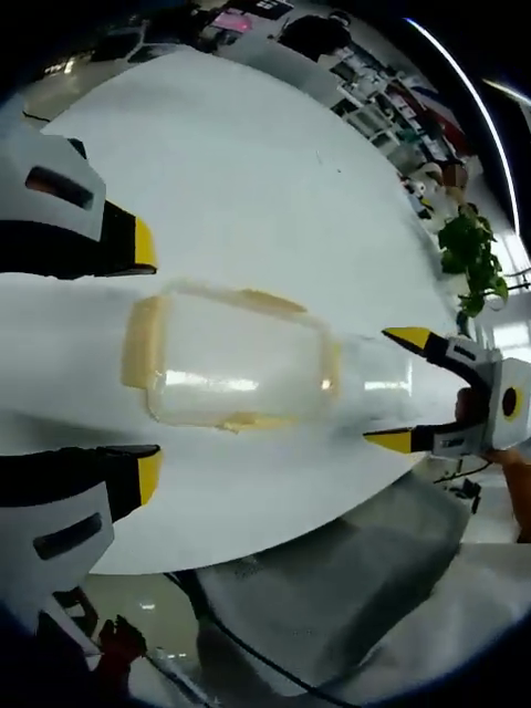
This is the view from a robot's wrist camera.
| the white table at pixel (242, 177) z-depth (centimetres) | 21.4 |
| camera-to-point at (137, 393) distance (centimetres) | 14.8 |
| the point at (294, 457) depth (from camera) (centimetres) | 21.7 |
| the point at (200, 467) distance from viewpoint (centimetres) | 16.7 |
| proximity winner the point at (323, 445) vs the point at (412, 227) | point at (323, 445) |
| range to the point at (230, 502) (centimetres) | 17.6 |
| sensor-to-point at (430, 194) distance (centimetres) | 66.0 |
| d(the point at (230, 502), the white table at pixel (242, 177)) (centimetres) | 34.2 |
